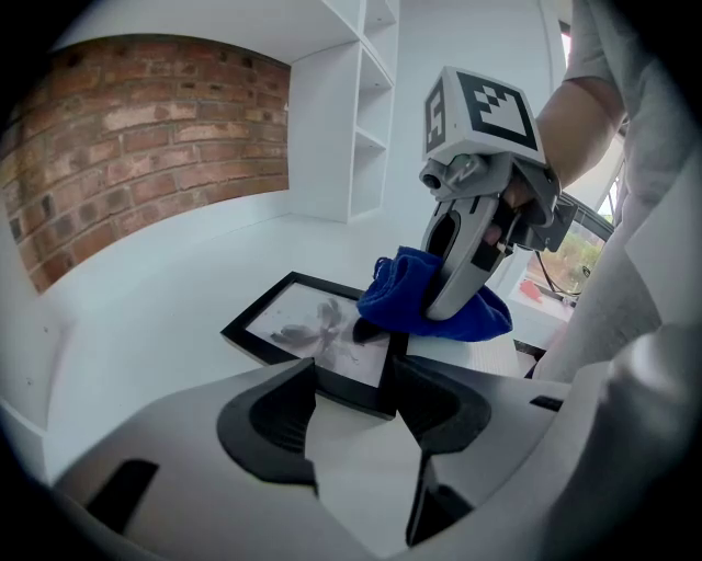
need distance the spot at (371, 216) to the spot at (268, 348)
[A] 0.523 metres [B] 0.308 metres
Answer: [A] 0.523 metres
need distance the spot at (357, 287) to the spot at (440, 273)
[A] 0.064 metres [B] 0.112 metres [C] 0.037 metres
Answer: [B] 0.112 metres
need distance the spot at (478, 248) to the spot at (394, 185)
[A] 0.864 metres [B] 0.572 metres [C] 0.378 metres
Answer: [A] 0.864 metres
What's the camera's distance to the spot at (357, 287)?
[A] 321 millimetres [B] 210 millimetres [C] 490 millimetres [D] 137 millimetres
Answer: [B] 210 millimetres
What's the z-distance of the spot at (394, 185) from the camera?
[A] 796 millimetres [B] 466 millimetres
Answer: [A] 796 millimetres
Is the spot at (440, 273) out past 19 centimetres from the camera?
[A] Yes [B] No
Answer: [B] No
